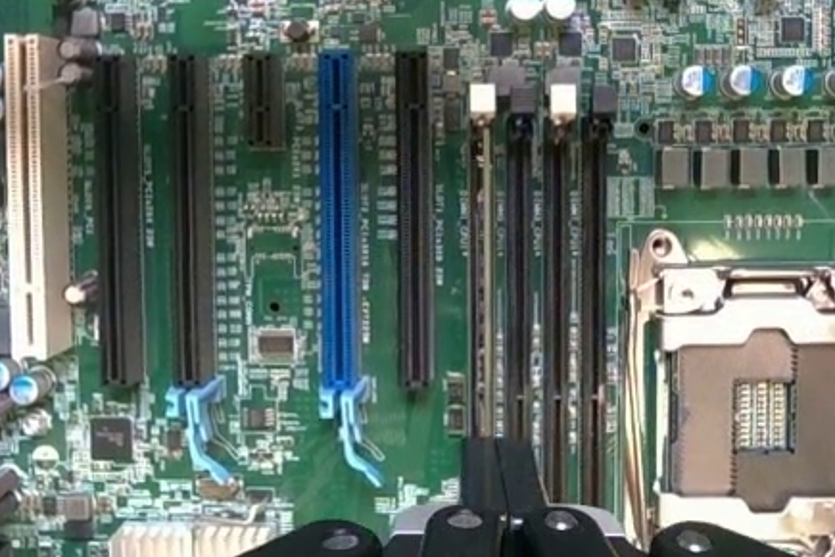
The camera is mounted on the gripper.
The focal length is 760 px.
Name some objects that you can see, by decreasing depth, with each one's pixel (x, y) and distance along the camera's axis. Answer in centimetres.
1. black memory slot: [519, 219]; 20.8 cm
2. cylindrical capacitor: [27, 388]; 20.5 cm
3. black expansion slot: [118, 152]; 20.5 cm
4. black memory slot: [194, 333]; 20.5 cm
5. black memory slot: [596, 139]; 20.4 cm
6. blue expansion slot: [342, 387]; 20.2 cm
7. black expansion slot: [413, 127]; 20.2 cm
8. cylindrical capacitor: [791, 81]; 19.9 cm
9. white PCI slot: [37, 173]; 19.7 cm

